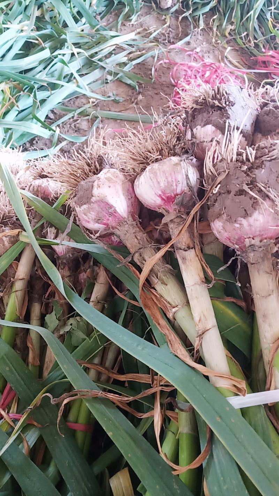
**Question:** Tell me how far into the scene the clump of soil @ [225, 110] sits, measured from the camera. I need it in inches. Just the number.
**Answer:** 12.5

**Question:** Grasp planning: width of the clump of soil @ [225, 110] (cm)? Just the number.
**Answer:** 5.5

